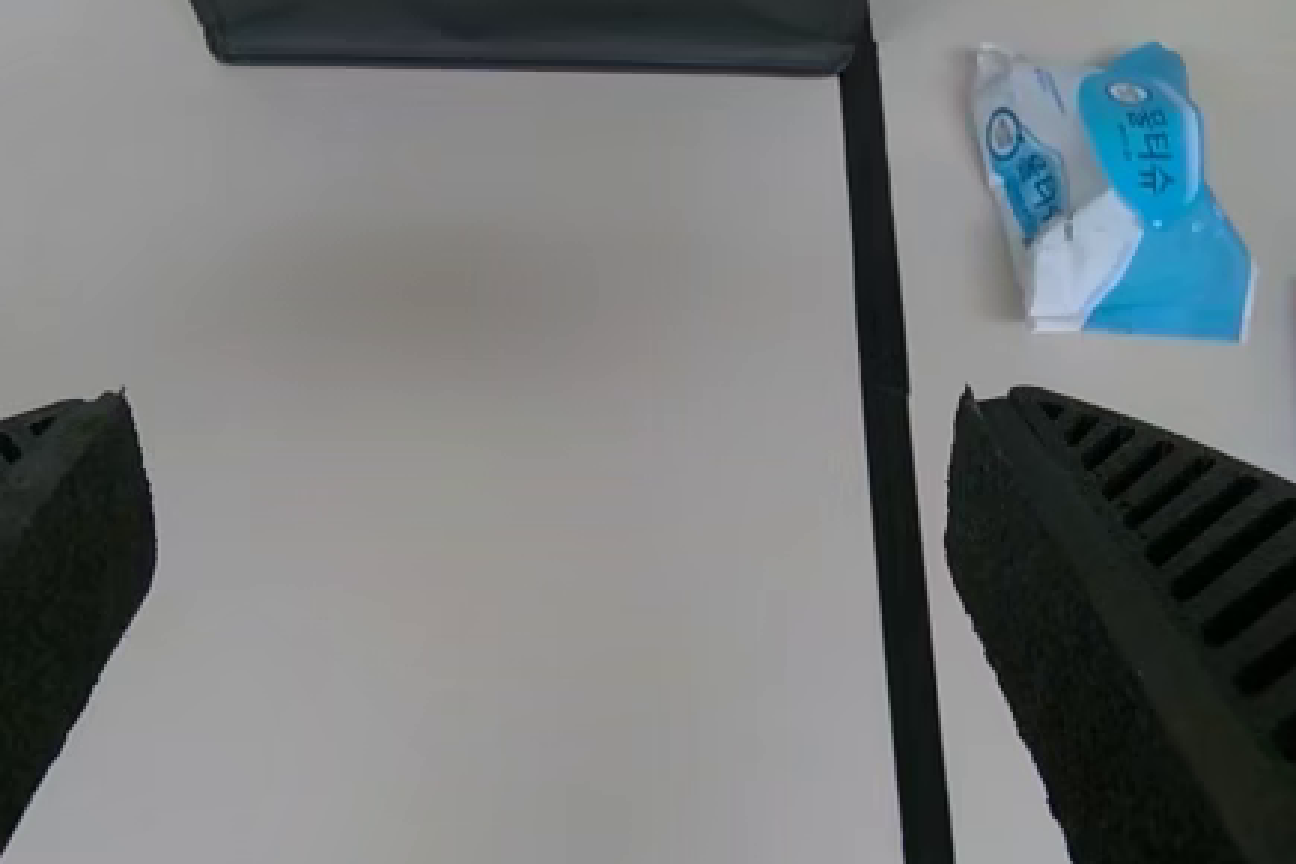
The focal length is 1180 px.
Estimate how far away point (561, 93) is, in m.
0.528
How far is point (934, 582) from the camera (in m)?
0.437
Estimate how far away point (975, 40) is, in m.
0.547
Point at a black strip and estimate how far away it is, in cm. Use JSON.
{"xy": [865, 165], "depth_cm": 51.5}
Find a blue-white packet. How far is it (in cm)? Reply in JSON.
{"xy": [1124, 245], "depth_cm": 44.4}
